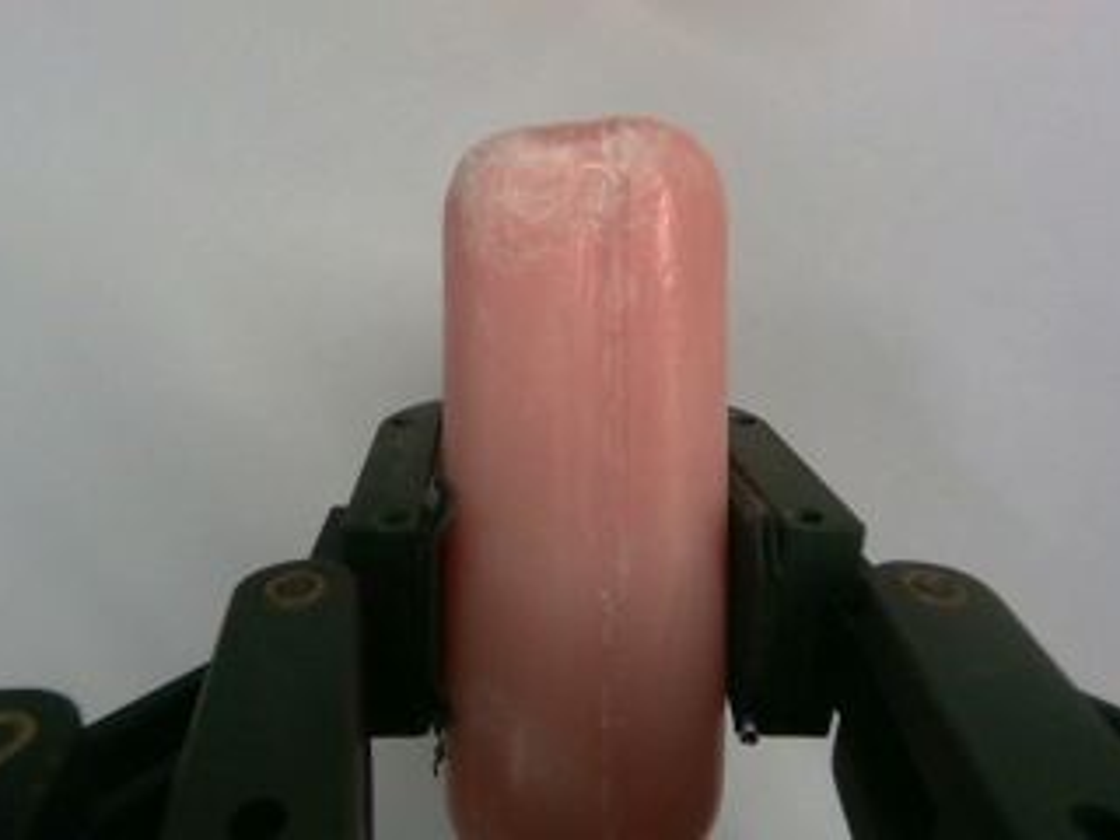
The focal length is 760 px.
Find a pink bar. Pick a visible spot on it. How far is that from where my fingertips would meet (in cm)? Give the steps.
Where the fingertips would meet: at (562, 463), depth ≈ 11.2 cm
Pink bar: at (582, 393), depth ≈ 7.3 cm
Forward = object depth - fingertip depth = 7.3 - 11.2 = -3.9 cm
Right of the fingertips ≈ -0.1 cm
Down from the fingertips ≈ -0.9 cm
Distance = √(forward² + right² + down²) = √((-3.9)² + (-0.1)² + (-0.9)²) = 4.0 cm
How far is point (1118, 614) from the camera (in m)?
0.167
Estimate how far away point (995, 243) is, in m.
0.183
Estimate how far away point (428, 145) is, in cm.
19.3
